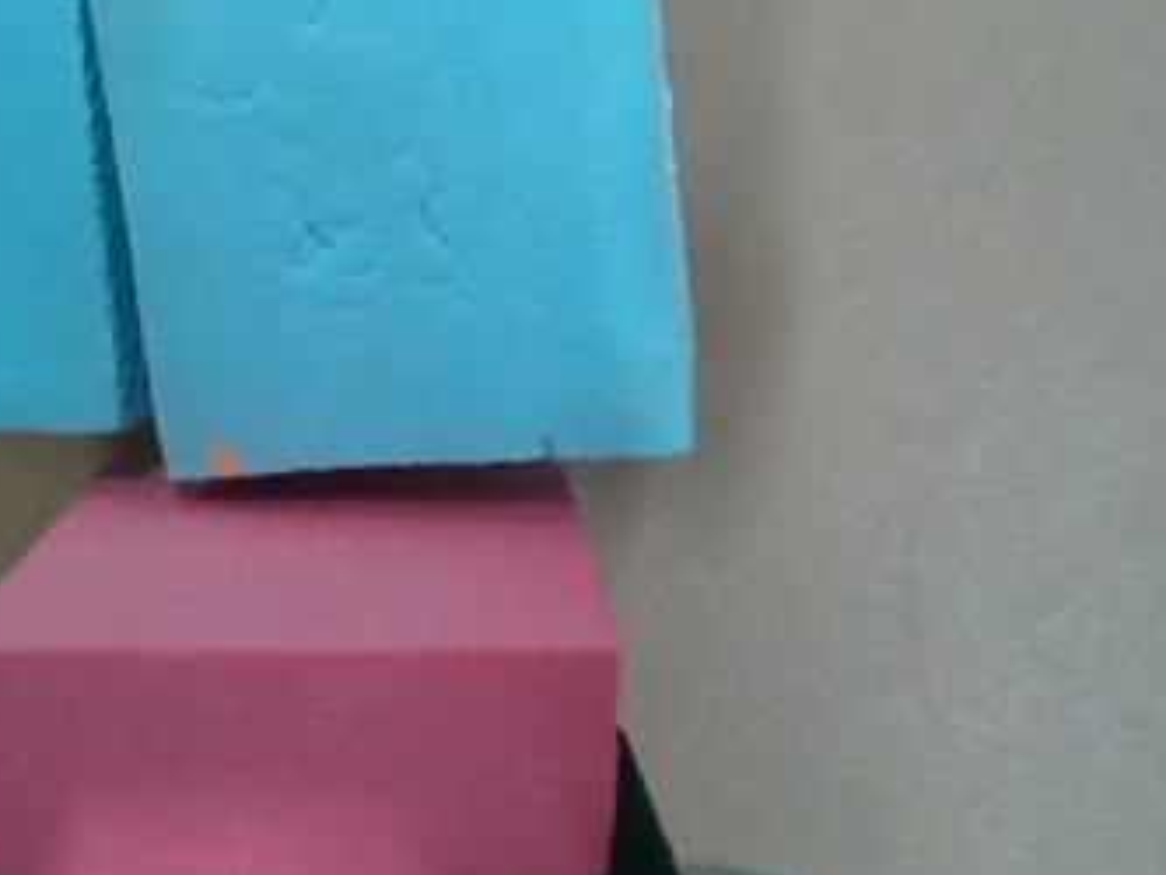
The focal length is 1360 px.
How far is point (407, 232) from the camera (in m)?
0.138
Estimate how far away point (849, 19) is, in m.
0.182
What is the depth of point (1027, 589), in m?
0.190
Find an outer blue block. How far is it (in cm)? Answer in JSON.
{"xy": [386, 110], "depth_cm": 13.6}
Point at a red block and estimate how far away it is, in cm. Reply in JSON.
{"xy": [288, 733], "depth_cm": 11.7}
